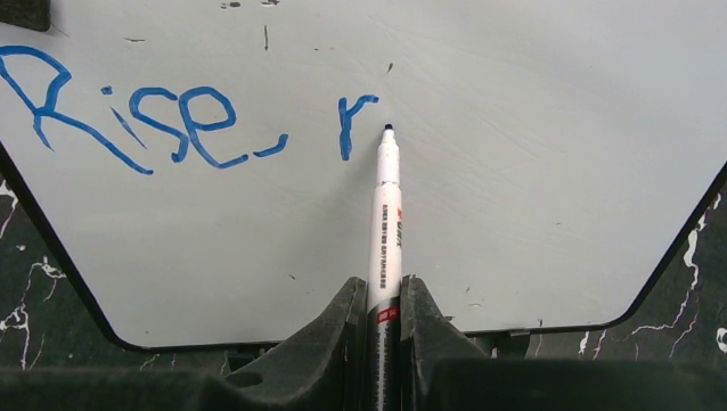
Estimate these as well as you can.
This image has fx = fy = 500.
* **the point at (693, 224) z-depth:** 22.6 centimeters.
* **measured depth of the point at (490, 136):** 18.9 centimeters.
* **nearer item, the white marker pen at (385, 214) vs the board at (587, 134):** The white marker pen.
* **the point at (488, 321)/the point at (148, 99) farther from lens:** The point at (488, 321).
